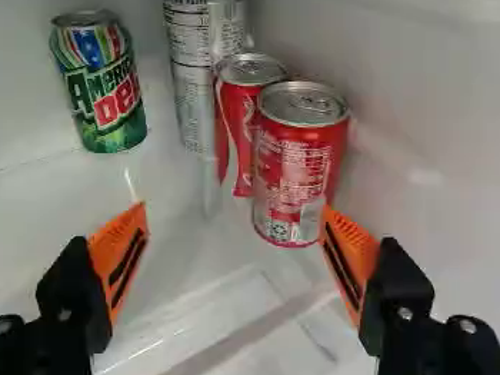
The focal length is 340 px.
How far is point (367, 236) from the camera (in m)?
0.152
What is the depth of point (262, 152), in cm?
20.5
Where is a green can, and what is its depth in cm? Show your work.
Location: (99, 85)
Endpoints: (66, 88), (138, 73)
Apparent size = sqrt((138 - 66)^2 + (88 - 73)^2) = 74 px
True size: about 6.1 cm
Distance = focal length * true size / apparent size = 340 * 6.1 / 74 = 28.0 cm
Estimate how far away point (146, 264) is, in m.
0.424
